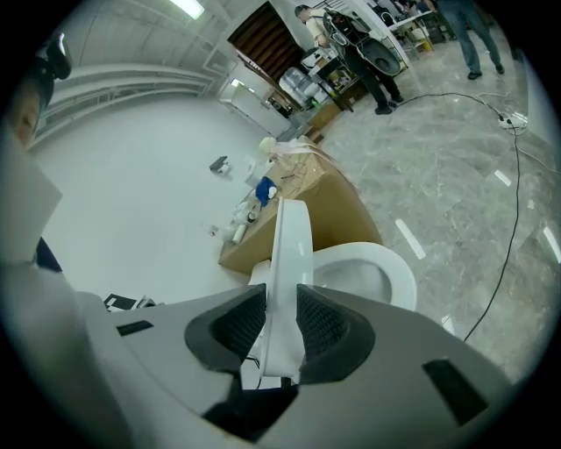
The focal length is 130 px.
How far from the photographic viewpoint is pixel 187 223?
78.1cm

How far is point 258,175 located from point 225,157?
495 mm

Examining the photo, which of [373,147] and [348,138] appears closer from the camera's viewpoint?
[373,147]

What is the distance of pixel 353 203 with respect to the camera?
1.494 feet

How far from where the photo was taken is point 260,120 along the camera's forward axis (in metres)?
3.475

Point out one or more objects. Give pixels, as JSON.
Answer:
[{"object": "bowl", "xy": [401, 271]}]

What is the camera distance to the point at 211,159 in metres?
1.292

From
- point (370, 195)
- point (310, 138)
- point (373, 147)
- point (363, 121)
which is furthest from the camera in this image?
point (310, 138)

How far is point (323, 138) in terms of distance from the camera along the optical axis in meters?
2.048

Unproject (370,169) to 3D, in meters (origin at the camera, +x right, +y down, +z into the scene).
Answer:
(0.811, -0.455, 1.001)

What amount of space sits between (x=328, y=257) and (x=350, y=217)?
174 mm

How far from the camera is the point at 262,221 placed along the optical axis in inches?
21.40

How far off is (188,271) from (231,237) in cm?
33.8

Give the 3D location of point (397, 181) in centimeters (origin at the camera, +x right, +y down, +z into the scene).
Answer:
(85.8, -28.1, 75.0)

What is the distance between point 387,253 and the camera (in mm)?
305

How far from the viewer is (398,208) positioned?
0.683 m

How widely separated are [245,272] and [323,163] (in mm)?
762

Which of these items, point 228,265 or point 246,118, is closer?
point 228,265
